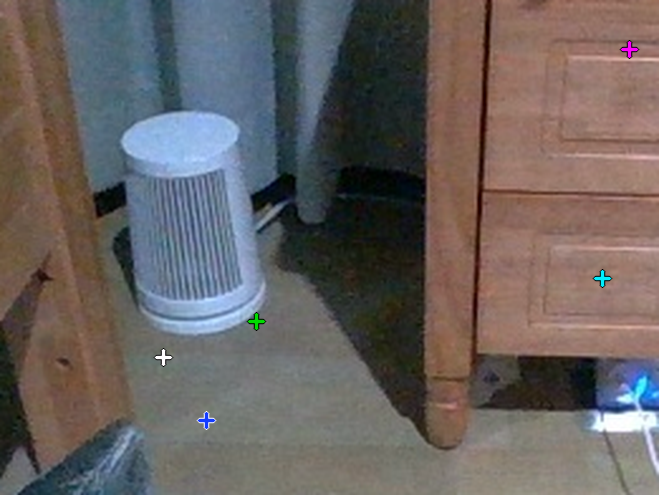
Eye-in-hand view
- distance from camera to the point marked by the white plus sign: 100.7cm
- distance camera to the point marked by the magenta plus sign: 66.6cm
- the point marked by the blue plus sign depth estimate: 92.5cm
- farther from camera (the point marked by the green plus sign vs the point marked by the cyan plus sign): The point marked by the green plus sign
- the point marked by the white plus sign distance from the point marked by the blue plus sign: 10.7cm
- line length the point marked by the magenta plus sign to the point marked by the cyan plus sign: 19.1cm
